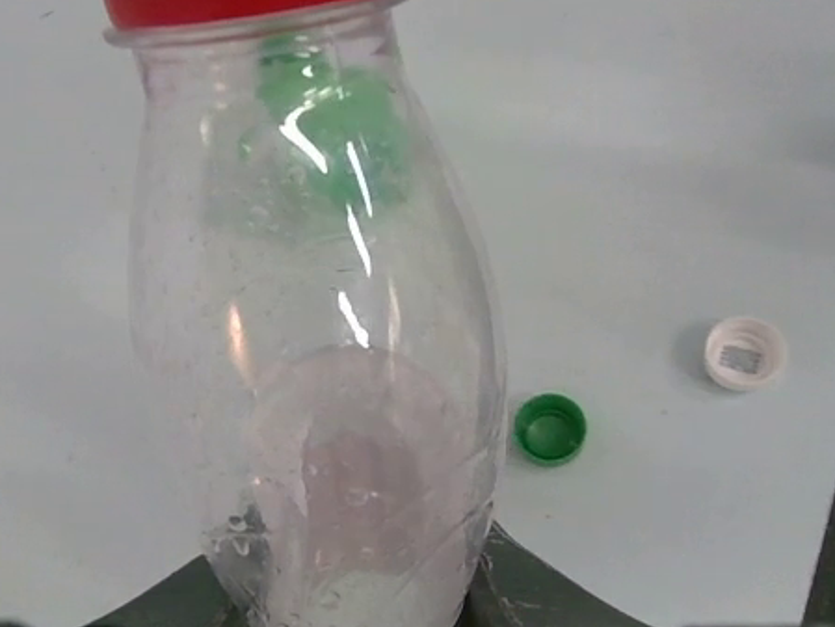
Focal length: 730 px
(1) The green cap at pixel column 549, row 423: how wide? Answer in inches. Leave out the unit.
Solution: 1.2
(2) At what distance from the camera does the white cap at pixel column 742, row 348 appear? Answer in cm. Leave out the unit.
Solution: 30.7
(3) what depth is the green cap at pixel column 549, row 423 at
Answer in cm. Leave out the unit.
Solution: 31.4
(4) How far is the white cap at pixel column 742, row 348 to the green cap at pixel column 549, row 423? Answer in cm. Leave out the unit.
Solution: 8.7
